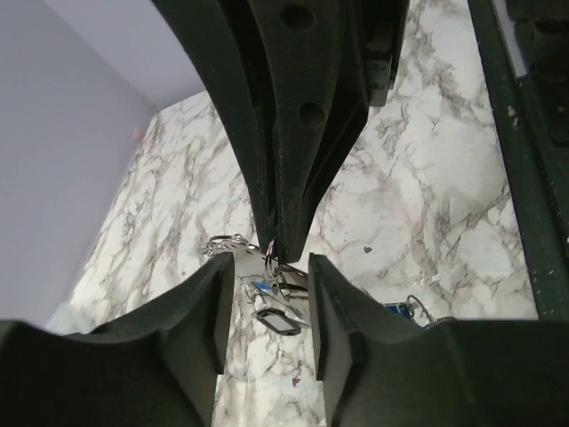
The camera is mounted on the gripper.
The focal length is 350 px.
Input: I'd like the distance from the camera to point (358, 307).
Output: roughly 3.4 in
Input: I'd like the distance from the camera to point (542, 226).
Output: roughly 12.0 in
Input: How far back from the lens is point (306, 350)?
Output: roughly 13.9 in
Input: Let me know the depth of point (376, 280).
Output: roughly 14.0 in
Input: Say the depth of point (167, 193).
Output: roughly 25.7 in
